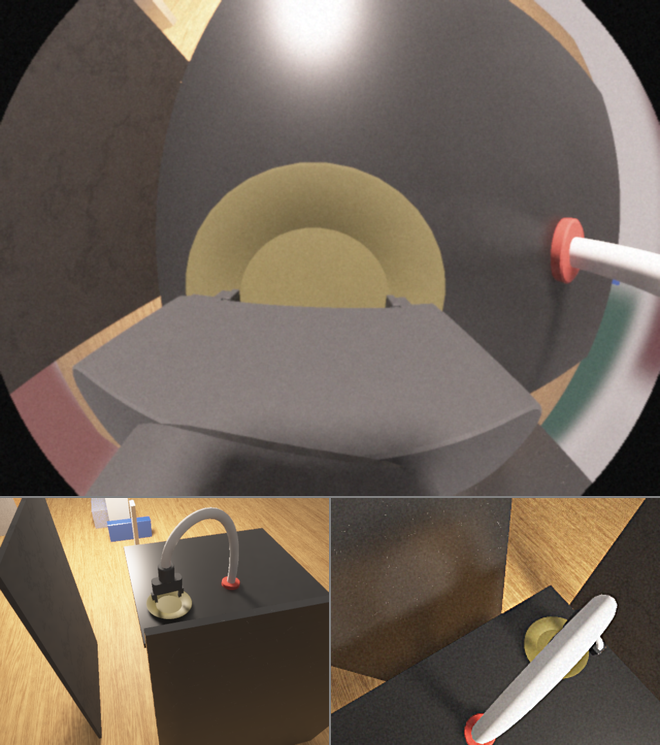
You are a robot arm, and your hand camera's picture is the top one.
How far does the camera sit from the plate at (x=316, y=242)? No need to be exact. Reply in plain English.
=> Measured from the camera, the plate at (x=316, y=242) is 0.16 meters away.
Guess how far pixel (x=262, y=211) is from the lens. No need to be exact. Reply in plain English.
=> The depth of pixel (x=262, y=211) is 0.15 meters.
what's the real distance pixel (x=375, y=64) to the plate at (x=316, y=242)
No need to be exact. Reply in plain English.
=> The distance of pixel (x=375, y=64) from the plate at (x=316, y=242) is about 0.17 meters.
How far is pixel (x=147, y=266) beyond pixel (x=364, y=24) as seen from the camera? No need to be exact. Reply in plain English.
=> Along the optical axis, pixel (x=147, y=266) is offset behind pixel (x=364, y=24) by 0.36 meters.
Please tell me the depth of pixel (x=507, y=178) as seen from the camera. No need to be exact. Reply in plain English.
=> Along the camera's viewing axis, pixel (x=507, y=178) is 0.17 meters out.
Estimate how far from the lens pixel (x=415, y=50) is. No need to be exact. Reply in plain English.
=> The distance between the lens and pixel (x=415, y=50) is 0.14 meters.
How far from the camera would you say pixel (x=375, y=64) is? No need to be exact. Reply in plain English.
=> Pixel (x=375, y=64) has a depth from the camera of 0.15 meters.
